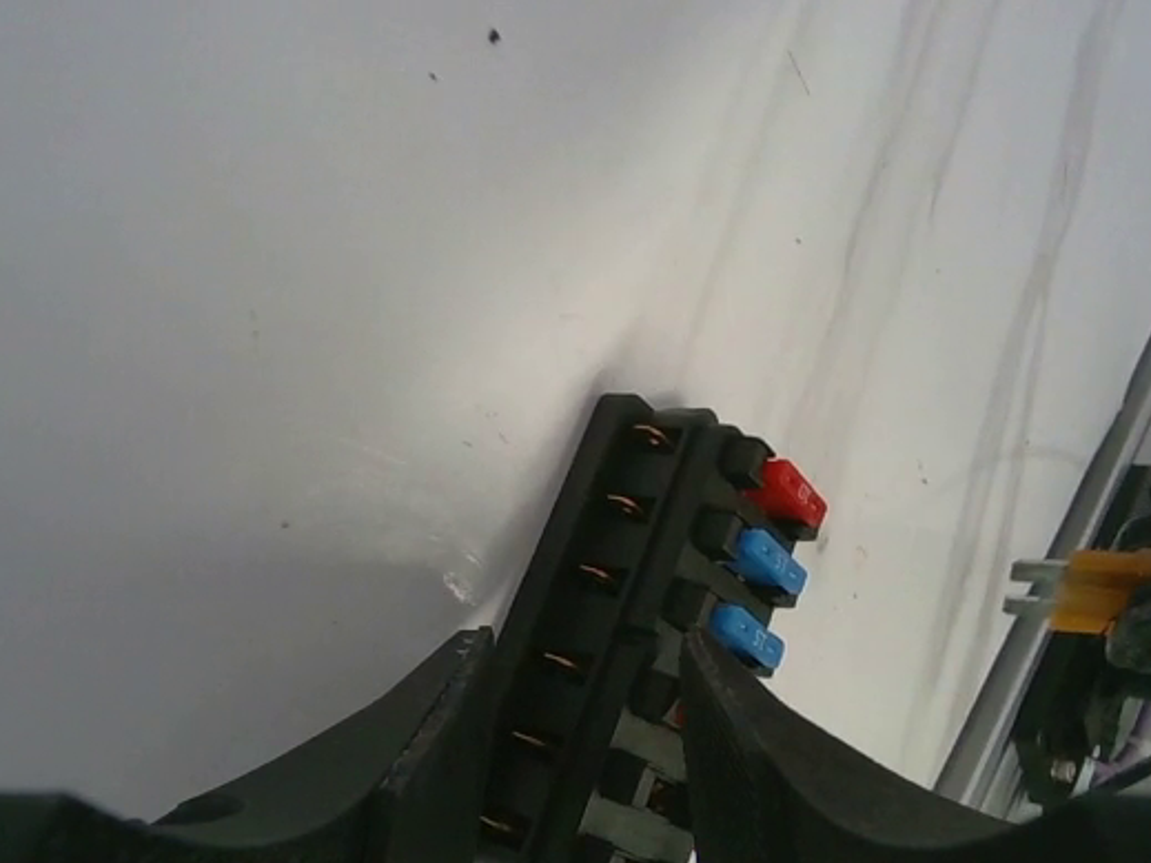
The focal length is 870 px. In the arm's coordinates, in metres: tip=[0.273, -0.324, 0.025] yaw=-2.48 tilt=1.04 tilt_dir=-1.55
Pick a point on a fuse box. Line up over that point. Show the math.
Fuse box: at (622, 600)
Spot straight below the gripper: (513, 632)
Error right in the picture ≈ 0.014 m
Error up in the picture ≈ 0.005 m
Picture right, in the arm's axes = (cos(yaw), sin(yaw)) = (cos(-2.48), sin(-2.48)) = (-0.789, -0.614)
Picture up, in the arm's axes = (-sin(yaw), cos(yaw)) = (0.614, -0.789)
Move = error right · picture right + error up · picture up = 0.014 · (-0.789, -0.614) + 0.005 · (0.614, -0.789) = (-0.008, -0.013) m
Target = tip + move = (0.273, -0.324) + (-0.008, -0.013) = (0.265, -0.337) m
Length of the move = √((-0.008)² + (-0.013)²) = 0.015 m
Lined up before moving (within 0.02 m)? 0.015 < 0.02, so yes
